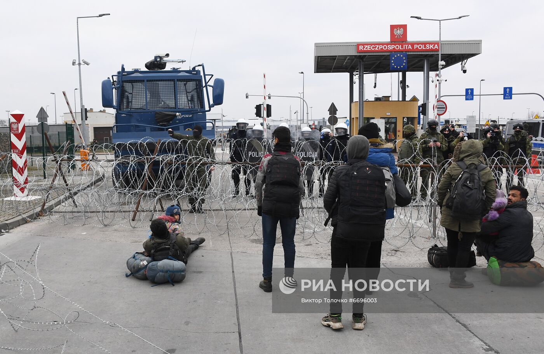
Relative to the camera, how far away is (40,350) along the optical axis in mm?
3842

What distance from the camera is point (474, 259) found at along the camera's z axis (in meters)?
6.11

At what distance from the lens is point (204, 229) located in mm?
8508

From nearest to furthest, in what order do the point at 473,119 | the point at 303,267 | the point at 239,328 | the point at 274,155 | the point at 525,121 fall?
the point at 239,328 < the point at 274,155 < the point at 303,267 < the point at 525,121 < the point at 473,119

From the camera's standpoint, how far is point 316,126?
151 ft

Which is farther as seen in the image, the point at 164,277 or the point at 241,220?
the point at 241,220

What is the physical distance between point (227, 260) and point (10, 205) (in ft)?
21.0

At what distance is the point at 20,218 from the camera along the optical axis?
359 inches

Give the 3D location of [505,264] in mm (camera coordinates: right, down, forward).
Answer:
(2656, 993, 5473)

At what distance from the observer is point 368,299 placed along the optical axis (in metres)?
4.99

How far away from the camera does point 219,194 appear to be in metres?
8.45

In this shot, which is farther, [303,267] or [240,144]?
[240,144]

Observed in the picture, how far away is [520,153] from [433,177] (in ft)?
13.6

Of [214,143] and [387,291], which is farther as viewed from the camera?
[214,143]

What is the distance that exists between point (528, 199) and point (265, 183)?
623 cm

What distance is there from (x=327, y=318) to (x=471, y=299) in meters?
1.71

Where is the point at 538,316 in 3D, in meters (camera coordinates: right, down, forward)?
(2.53, 1.32, 4.56)

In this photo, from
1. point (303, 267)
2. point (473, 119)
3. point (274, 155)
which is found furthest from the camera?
point (473, 119)

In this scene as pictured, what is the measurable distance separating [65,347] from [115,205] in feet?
18.8

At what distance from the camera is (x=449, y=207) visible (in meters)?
5.29

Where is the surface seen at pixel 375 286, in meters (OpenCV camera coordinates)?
(1.13, 1.20, 5.23)

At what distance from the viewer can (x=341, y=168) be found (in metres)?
4.28

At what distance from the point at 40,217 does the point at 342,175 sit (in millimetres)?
7596
